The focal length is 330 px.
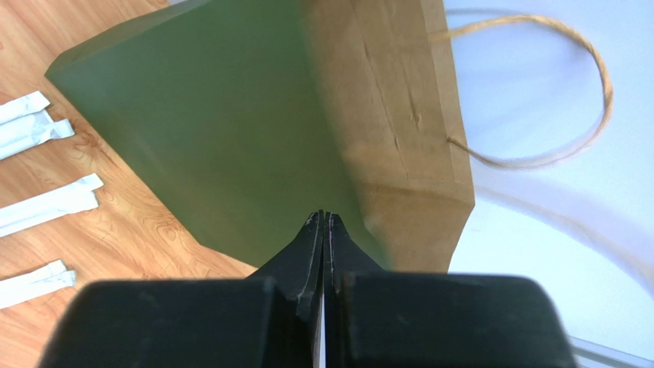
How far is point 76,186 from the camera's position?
27.5 centimetres

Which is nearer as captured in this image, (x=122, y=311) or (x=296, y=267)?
(x=122, y=311)

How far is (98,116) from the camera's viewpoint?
0.855 feet

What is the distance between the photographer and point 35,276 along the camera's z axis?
258 mm

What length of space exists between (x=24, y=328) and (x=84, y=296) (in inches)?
12.87

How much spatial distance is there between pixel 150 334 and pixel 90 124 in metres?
0.316

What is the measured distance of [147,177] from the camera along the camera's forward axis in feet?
0.990

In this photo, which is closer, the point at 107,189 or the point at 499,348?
the point at 499,348

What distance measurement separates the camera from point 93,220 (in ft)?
0.952

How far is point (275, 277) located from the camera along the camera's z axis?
79 millimetres

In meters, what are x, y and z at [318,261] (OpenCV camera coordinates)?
(-0.001, 0.022, 0.091)

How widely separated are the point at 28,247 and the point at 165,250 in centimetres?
11.1

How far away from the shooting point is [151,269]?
1.093 ft

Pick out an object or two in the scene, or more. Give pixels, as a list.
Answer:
- green paper bag (214,130)

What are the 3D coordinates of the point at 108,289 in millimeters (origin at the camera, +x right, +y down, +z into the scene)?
(-22, 11, 34)

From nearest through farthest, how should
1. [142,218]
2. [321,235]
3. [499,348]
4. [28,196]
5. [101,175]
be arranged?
1. [499,348]
2. [321,235]
3. [28,196]
4. [101,175]
5. [142,218]

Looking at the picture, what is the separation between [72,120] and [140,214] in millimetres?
101

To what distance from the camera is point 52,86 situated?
259 millimetres
